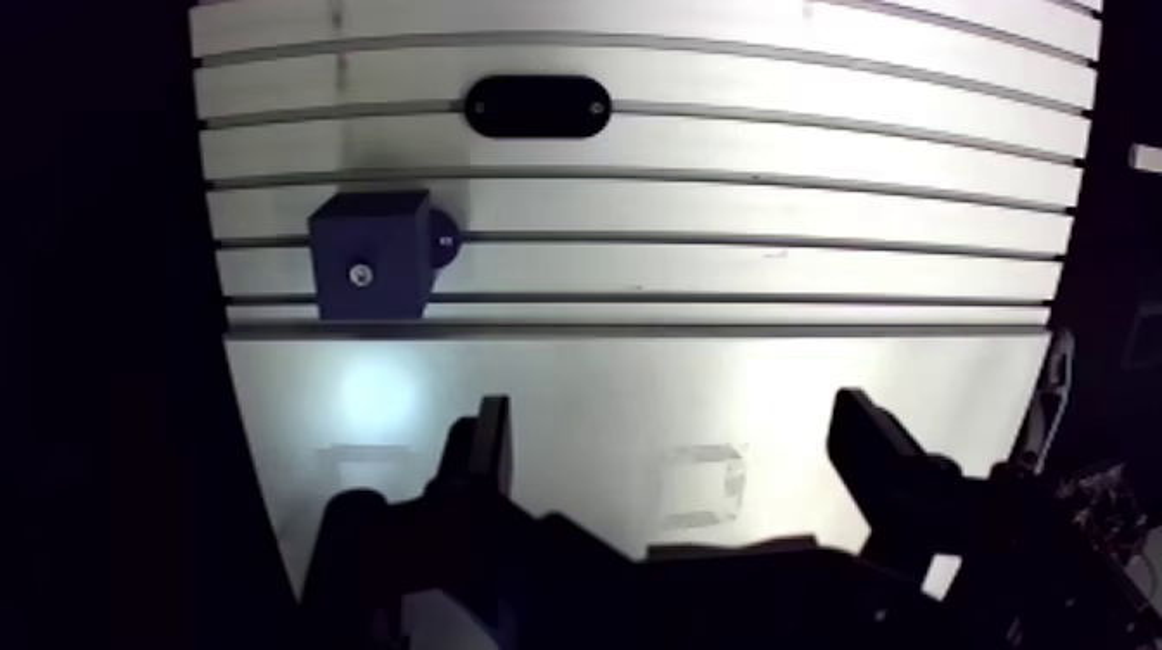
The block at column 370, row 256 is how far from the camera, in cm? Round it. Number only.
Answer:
43
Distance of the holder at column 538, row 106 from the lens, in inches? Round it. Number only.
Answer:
18
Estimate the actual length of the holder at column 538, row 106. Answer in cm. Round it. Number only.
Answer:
11
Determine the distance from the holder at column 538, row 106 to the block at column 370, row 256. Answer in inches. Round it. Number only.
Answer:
6
